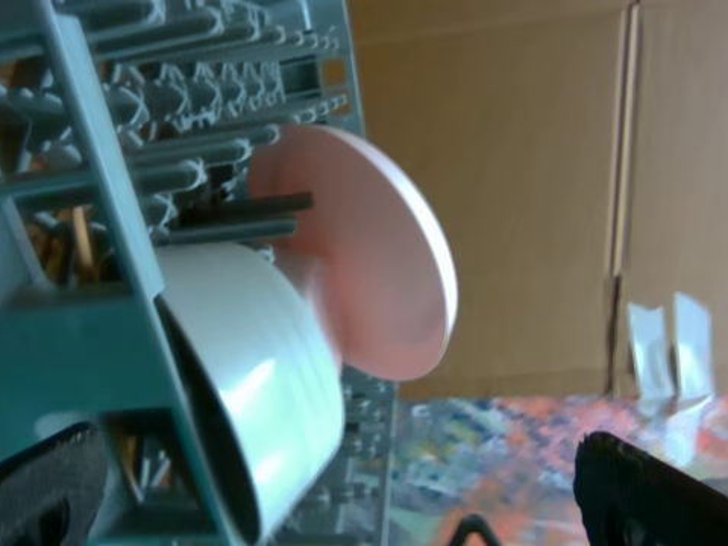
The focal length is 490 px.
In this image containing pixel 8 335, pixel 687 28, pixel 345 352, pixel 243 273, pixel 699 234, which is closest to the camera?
pixel 8 335

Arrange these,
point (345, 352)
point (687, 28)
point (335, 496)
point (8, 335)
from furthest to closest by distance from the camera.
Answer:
1. point (687, 28)
2. point (335, 496)
3. point (345, 352)
4. point (8, 335)

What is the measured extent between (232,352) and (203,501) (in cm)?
4.7

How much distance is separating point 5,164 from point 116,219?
0.353 ft

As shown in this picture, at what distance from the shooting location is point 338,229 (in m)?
0.292

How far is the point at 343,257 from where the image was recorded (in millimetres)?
298

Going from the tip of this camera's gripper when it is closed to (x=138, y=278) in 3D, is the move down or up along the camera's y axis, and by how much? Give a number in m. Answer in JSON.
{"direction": "up", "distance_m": 0.033}

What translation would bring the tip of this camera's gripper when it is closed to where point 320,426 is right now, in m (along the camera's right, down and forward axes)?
(-0.010, 0.021, 0.081)

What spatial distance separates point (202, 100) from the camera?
1.026 ft

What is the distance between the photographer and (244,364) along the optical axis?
143 millimetres

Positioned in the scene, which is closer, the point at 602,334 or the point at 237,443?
the point at 237,443

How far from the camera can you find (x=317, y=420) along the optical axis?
0.174 metres

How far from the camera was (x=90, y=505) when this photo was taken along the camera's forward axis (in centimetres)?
8.8

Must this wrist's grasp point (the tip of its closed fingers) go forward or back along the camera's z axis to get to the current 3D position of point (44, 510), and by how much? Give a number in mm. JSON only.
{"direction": "back", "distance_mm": 20}

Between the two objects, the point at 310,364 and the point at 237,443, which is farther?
the point at 310,364

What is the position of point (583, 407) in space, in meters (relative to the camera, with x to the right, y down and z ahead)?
(0.378, 0.232, 0.863)

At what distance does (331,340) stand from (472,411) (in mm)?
656

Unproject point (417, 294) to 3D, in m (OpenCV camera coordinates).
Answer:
(0.030, 0.012, 0.279)

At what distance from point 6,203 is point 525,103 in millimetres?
694

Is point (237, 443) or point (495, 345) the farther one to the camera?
point (495, 345)

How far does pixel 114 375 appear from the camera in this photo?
129 millimetres

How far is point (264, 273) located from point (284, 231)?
0.126 metres

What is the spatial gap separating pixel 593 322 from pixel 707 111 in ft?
1.095

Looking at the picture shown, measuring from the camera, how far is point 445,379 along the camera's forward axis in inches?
34.22

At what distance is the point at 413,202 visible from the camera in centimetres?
26.2

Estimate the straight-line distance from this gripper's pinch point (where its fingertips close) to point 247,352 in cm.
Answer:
6.0

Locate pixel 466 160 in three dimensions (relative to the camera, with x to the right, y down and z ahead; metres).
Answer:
(0.149, -0.166, 0.731)
